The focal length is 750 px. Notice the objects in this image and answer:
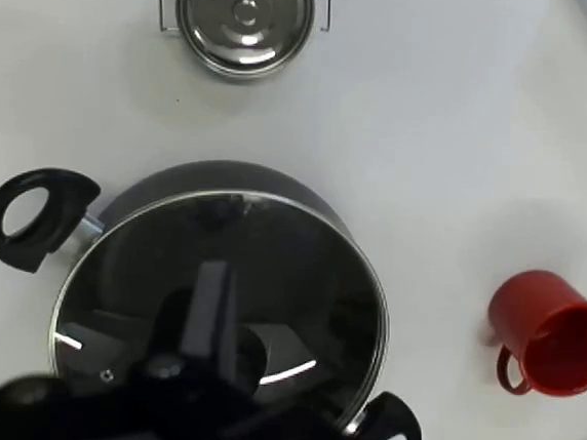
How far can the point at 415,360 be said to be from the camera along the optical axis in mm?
719

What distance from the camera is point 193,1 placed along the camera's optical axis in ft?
1.792

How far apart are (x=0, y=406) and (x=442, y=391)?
670mm

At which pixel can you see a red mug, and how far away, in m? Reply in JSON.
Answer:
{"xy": [544, 334], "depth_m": 0.665}

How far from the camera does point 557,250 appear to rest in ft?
2.296

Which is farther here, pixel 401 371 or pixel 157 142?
pixel 401 371

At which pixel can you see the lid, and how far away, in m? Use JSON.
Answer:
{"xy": [266, 258], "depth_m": 0.610}

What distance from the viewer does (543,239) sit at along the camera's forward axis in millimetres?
693

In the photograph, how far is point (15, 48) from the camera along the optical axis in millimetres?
573

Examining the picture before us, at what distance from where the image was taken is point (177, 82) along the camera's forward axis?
0.594 meters

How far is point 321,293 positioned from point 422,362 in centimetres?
16.6

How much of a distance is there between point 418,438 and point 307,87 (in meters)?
0.294

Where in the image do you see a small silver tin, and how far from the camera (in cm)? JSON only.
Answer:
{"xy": [244, 12], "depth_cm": 54.8}

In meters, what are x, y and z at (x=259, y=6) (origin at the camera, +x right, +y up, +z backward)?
(-0.025, 0.156, -0.547)

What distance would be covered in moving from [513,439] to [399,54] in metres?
0.416

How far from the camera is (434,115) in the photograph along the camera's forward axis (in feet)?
2.083

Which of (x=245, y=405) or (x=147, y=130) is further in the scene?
(x=147, y=130)

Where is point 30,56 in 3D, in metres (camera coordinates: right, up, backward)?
(-0.201, 0.125, -0.575)

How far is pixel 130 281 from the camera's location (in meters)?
0.606

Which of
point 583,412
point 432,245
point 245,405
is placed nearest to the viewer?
point 245,405
